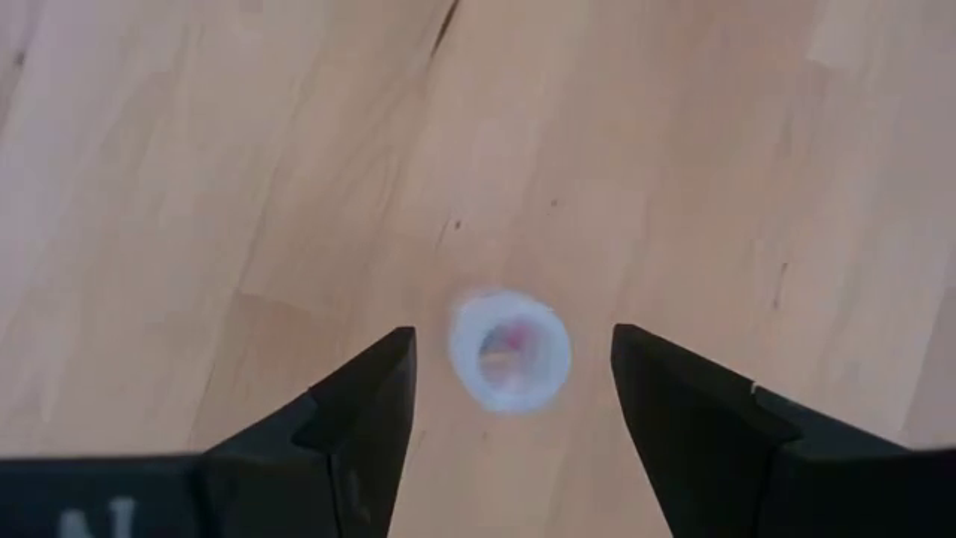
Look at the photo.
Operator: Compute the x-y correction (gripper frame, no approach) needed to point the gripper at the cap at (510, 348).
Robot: right: 0.001 meters / down: 0.040 meters
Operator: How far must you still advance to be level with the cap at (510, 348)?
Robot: ~0.070 meters
